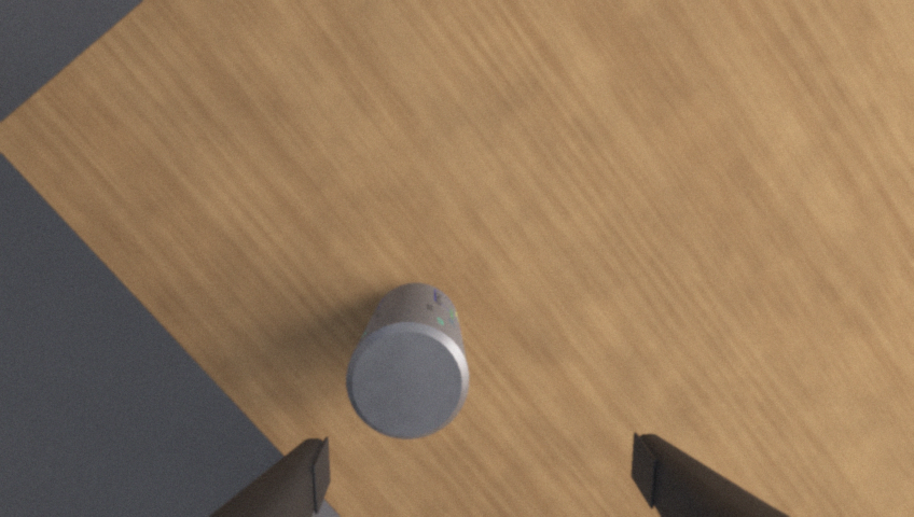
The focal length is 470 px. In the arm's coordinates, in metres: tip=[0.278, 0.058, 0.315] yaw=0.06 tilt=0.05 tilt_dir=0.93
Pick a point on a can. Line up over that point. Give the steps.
Can: pixel (410, 364)
Where the gripper would land: (453, 301)
Error right in the image ≈ -0.027 m
Error up in the image ≈ -0.005 m
Image right, in the arm's axes = (cos(yaw), sin(yaw)) = (cos(0.06), sin(0.06)) = (0.998, 0.060)
Image up, in the arm's axes = (-sin(yaw), cos(yaw)) = (-0.060, 0.998)
Move = error right * image right + error up * image up = -0.027 * (0.998, 0.060) + (-0.005) * (-0.060, 0.998) = (-0.027, -0.007) m
Goal = tip + move = (0.278, 0.058) + (-0.027, -0.007) = (0.251, 0.051) m
Distance to move = sqrt((-0.027)^2 + (-0.007)^2) = 0.028 m
Lined up before moving (within 0.02 m)? 0.028 >= 0.02, so no
